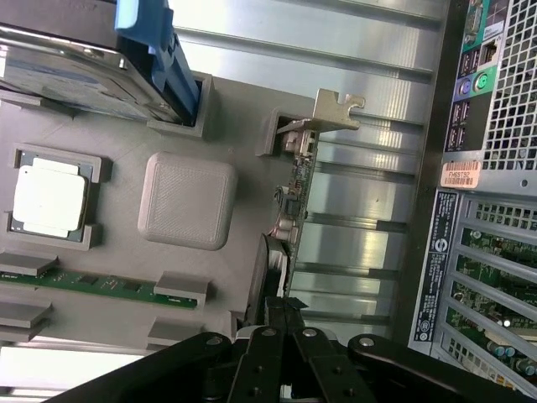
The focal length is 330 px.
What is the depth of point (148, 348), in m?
0.229
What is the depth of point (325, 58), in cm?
24.7
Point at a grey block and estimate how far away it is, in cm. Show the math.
Position in the image: (189, 192)
Opposite edges: (143, 194), (231, 208)
Apparent size = sqrt((231 - 143)^2 + (208 - 194)^2) = 89 px
Physical size: about 2.8 cm
Distance from the camera = focal length * physical size / apparent size = 330 * 2.8 / 89 = 10.4 cm
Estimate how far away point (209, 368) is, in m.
0.094
